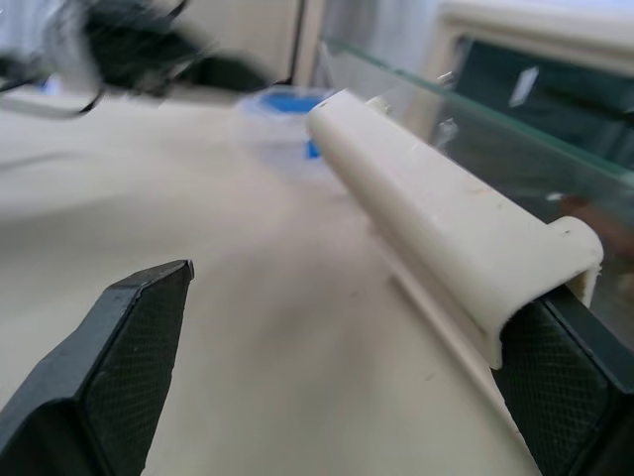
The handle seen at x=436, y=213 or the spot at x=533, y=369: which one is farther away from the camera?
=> The handle seen at x=436, y=213
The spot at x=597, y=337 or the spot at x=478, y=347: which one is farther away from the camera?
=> The spot at x=478, y=347
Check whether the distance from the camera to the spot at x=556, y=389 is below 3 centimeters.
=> No
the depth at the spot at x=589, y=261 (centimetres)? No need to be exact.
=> 7 centimeters
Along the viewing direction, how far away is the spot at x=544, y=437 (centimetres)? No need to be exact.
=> 7 centimeters
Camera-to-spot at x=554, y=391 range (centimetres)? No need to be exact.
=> 7 centimeters
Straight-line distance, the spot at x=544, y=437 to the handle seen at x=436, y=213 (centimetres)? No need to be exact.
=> 5 centimeters
